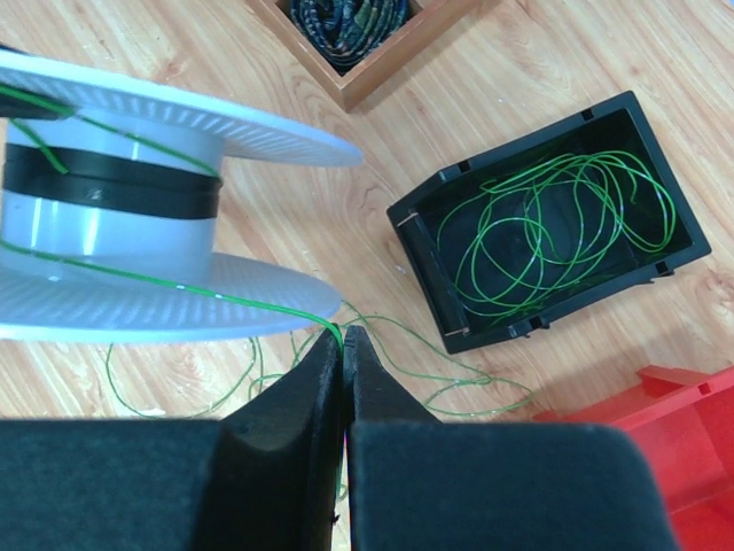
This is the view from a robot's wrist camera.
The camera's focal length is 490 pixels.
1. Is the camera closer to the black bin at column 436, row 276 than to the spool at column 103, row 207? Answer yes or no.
No.
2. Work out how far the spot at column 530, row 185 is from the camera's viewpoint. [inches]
Approximately 15.5 inches.
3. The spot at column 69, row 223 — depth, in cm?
16.9 centimeters or so.
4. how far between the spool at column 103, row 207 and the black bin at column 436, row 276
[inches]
About 9.4 inches apart.
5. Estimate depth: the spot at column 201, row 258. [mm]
Roughly 205 millimeters from the viewpoint.
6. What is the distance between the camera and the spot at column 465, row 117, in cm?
41.0 centimeters or so.
